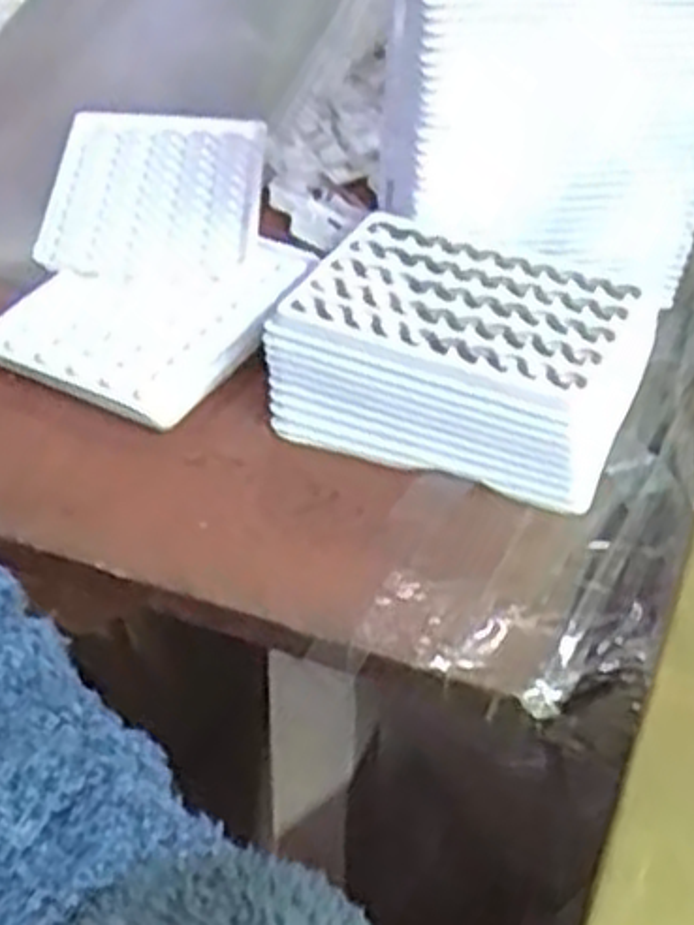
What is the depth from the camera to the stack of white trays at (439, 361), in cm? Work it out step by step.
Opposite edges: (271, 313), (624, 420)
True span across the line of sight ≈ 14.6 cm
Span in pixels = √((624 − 271)² + (420 − 313)²) = 369 px
Focal length ≈ 1270 px
Depth = focal length × true span / span in pixels = 1270 × 14.6 / 369 = 50.2 cm
